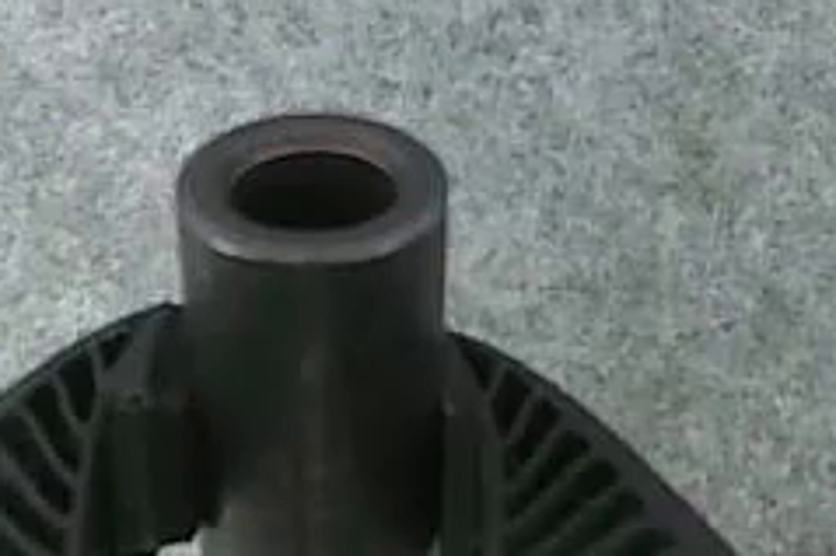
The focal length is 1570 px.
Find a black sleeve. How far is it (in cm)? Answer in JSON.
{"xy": [309, 323], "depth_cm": 11.1}
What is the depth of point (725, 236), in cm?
22.8
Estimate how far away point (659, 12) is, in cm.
23.0
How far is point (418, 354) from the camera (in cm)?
11.7
